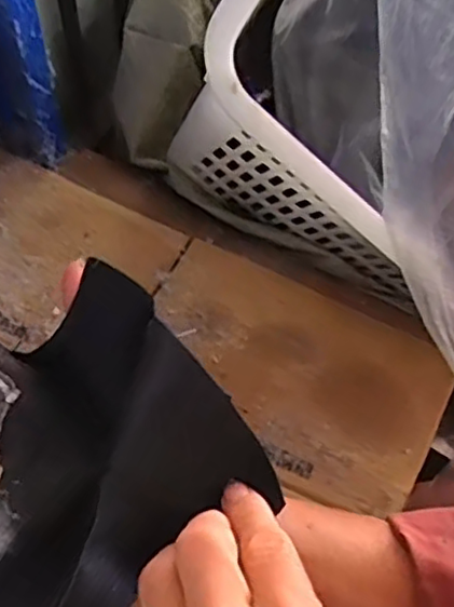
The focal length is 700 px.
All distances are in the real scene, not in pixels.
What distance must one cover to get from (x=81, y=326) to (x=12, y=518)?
3.45 inches

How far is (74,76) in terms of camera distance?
84.7 cm

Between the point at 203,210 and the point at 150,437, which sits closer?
the point at 150,437

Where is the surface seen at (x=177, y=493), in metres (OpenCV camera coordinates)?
(-0.022, 0.084, 0.299)

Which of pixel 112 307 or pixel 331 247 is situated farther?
pixel 331 247

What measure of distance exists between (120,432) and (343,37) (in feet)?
0.952

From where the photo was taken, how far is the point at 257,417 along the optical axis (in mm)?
502

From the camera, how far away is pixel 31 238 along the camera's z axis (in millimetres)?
583

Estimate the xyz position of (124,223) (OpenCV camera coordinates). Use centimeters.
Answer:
(-8.6, -6.6, 58.9)

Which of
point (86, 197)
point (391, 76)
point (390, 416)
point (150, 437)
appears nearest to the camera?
point (150, 437)

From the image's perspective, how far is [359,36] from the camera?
437 millimetres

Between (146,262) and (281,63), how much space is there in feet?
0.597

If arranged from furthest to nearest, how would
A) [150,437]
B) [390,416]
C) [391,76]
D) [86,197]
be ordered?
[86,197]
[390,416]
[391,76]
[150,437]

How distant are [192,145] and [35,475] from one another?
0.352 m

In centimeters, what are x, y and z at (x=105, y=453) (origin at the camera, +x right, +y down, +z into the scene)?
(-5.3, 6.6, 29.8)

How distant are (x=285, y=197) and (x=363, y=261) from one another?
84 millimetres

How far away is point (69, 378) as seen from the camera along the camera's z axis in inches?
12.25

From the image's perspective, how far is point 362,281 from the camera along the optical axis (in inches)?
22.39

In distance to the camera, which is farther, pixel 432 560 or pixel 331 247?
pixel 331 247

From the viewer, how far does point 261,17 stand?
0.675m

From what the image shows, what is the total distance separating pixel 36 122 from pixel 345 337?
1.012ft

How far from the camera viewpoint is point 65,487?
0.294 metres

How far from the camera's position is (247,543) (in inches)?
10.23
